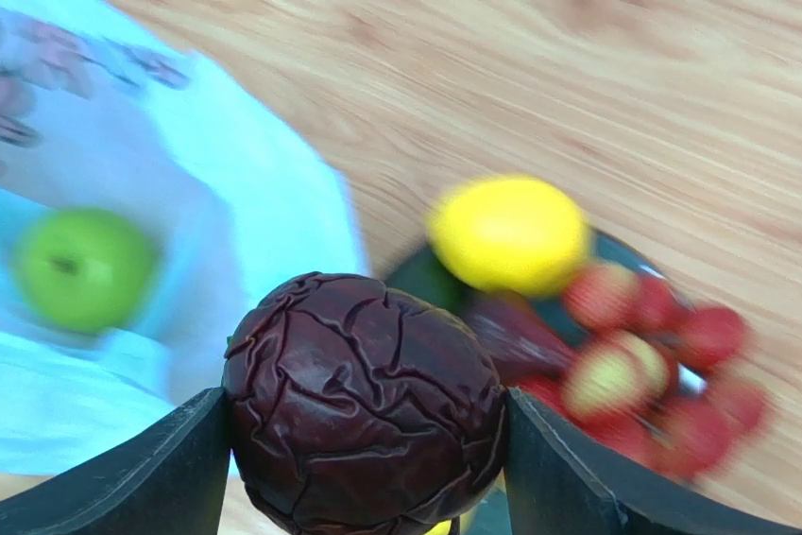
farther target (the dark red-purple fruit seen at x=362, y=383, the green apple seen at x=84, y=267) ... The green apple
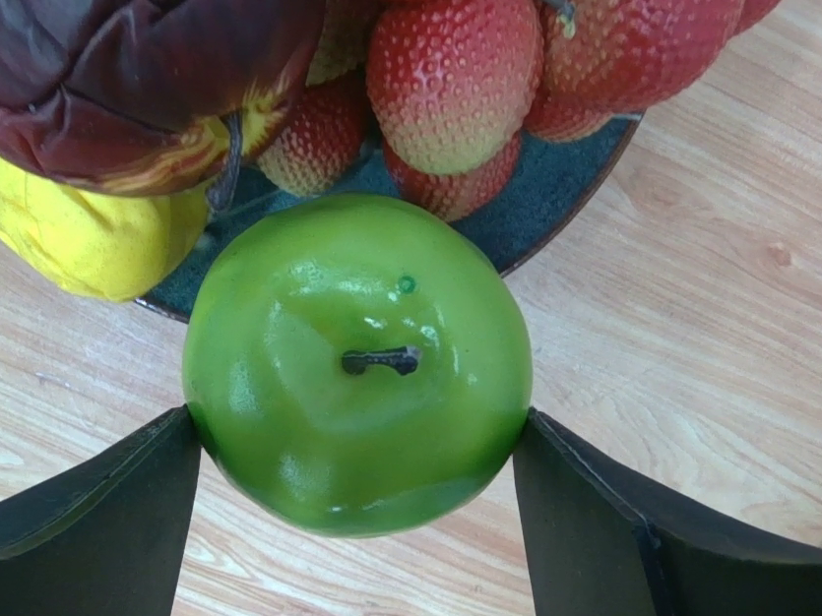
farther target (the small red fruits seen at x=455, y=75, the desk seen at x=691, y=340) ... The desk
